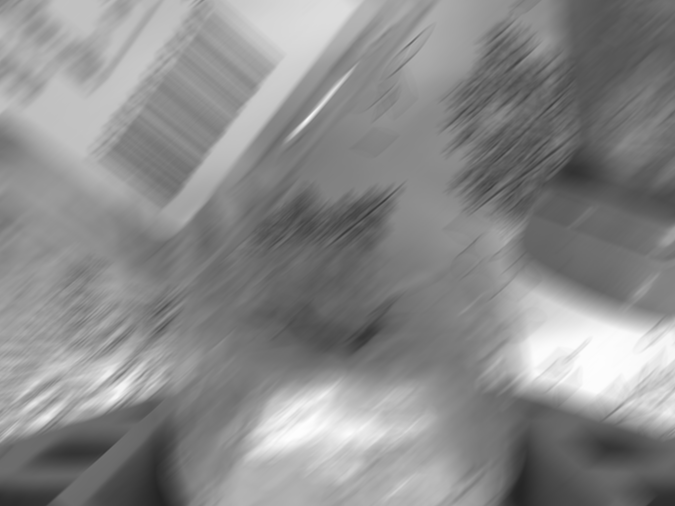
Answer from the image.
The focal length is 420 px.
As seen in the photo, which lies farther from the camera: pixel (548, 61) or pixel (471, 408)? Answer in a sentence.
The more distant is pixel (548, 61).
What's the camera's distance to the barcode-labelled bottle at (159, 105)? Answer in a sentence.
The barcode-labelled bottle at (159, 105) sits about 6.1 centimeters away.
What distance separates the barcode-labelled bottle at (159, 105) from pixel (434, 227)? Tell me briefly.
approx 7.1 centimeters
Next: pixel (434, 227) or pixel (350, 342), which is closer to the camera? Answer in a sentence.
Pixel (350, 342) is closest.
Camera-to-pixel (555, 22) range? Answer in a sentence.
I'd estimate 9.4 centimeters.
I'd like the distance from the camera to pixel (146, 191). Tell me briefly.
About 6.4 centimeters.
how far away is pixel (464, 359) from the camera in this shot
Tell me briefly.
Approximately 7.0 centimeters.
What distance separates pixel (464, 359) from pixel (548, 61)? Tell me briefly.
Estimated: 7.4 centimeters.
